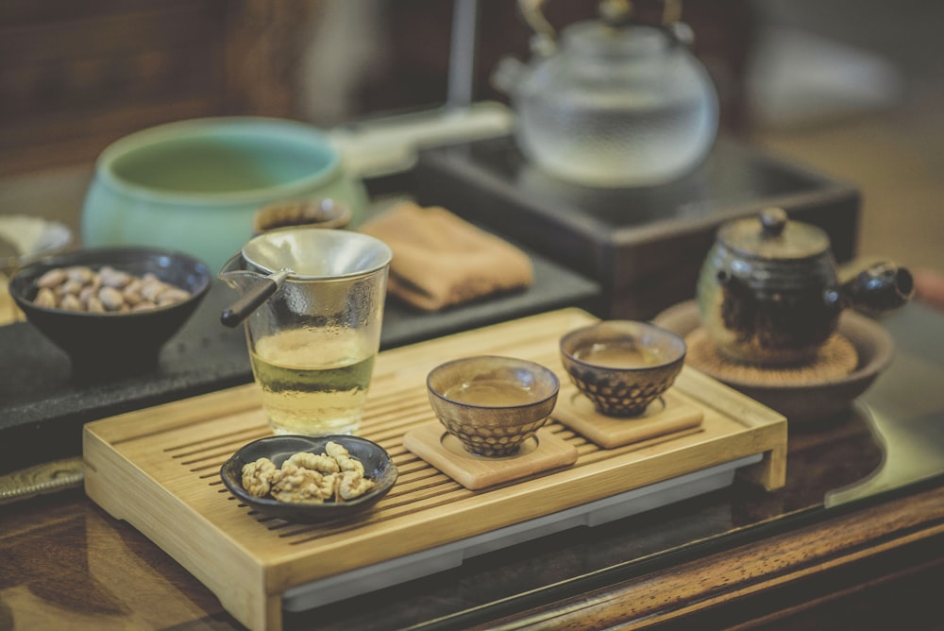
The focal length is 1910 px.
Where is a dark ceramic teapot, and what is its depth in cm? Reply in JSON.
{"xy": [784, 289], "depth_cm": 109.7}
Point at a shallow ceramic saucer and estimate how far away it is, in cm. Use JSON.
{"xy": [813, 391], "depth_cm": 108.3}
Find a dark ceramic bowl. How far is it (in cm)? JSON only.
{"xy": [113, 329], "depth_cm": 104.9}
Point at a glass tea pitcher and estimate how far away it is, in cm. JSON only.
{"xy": [310, 322], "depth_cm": 98.3}
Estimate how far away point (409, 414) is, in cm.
104.8
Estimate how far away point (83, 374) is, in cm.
107.4
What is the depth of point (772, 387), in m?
1.083
